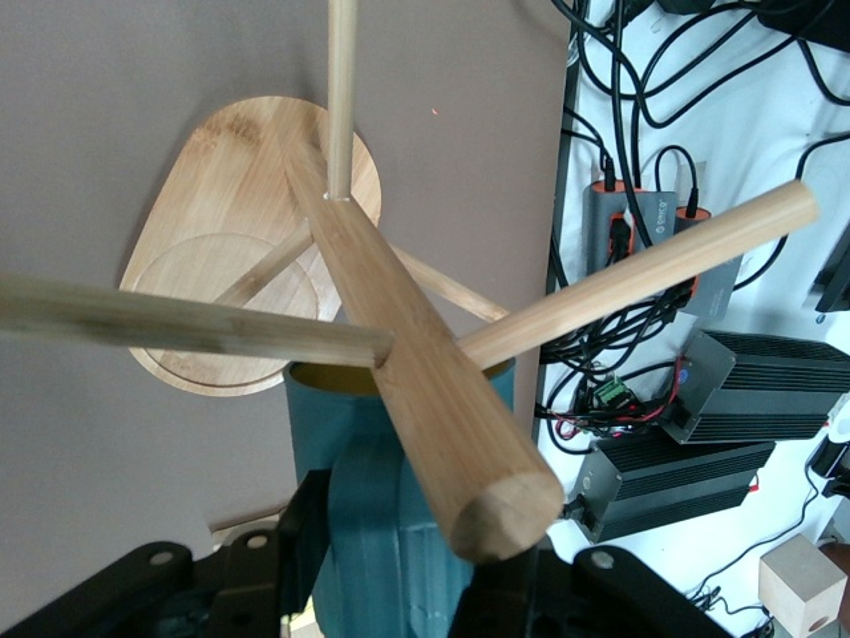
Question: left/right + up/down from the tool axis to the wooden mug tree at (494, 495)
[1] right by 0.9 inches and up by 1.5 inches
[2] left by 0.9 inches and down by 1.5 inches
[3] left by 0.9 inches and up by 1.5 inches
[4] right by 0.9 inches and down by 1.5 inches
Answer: 1

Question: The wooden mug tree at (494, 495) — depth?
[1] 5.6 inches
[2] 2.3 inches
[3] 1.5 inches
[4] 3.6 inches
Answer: 4

